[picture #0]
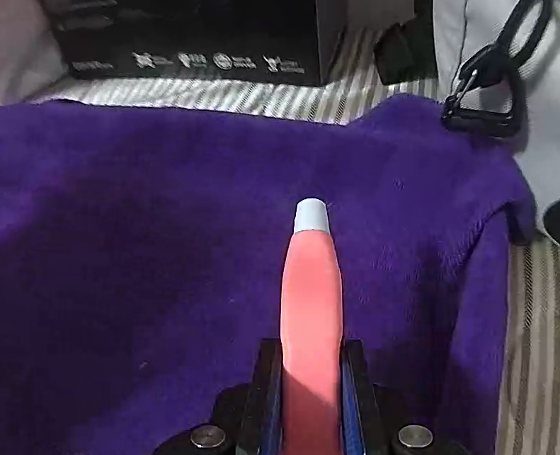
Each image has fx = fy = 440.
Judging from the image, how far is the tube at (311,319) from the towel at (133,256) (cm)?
The estimated distance from the towel at (133,256) to the tube at (311,319) is 12.4 cm.
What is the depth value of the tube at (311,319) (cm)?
Measured from the camera, the tube at (311,319) is 11.3 cm away.
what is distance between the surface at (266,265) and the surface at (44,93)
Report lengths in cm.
The distance of the surface at (266,265) from the surface at (44,93) is about 27.0 cm.
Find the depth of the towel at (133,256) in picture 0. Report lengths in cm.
The towel at (133,256) in picture 0 is at a depth of 20.6 cm.
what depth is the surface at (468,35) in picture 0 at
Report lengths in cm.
The surface at (468,35) in picture 0 sits 14.8 cm from the camera.
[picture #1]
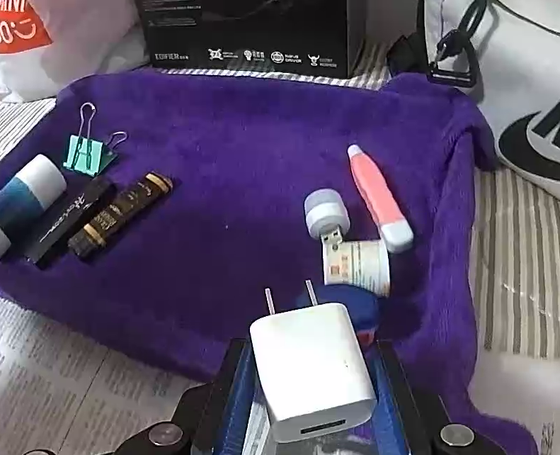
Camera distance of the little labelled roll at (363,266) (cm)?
The estimated depth of the little labelled roll at (363,266) from the camera is 20.2 cm.
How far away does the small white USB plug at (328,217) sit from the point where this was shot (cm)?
Along the camera's viewing axis, the small white USB plug at (328,217) is 23.3 cm out.
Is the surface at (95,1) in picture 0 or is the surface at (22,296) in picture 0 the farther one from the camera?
Between the surface at (95,1) in picture 0 and the surface at (22,296) in picture 0, the object deeper in the scene is the surface at (95,1) in picture 0.
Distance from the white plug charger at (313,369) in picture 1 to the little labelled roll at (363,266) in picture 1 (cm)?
A straight line from the little labelled roll at (363,266) in picture 1 to the white plug charger at (313,369) in picture 1 would be 10.4 cm long.
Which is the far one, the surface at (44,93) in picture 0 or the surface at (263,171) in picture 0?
For the surface at (44,93) in picture 0 versus the surface at (263,171) in picture 0, the deeper object is the surface at (44,93) in picture 0.
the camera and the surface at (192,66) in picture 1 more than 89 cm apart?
no
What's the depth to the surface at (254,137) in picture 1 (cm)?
The surface at (254,137) in picture 1 appears at a camera distance of 31.8 cm.
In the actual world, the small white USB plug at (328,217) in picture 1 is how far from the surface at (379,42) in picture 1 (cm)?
distance from the small white USB plug at (328,217) in picture 1 to the surface at (379,42) in picture 1 is roughly 28.1 cm
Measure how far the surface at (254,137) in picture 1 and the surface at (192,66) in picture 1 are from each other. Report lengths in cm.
The actual distance between the surface at (254,137) in picture 1 and the surface at (192,66) in picture 1 is close to 15.5 cm.
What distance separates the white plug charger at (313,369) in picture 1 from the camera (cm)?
The white plug charger at (313,369) in picture 1 sits 10.4 cm from the camera.
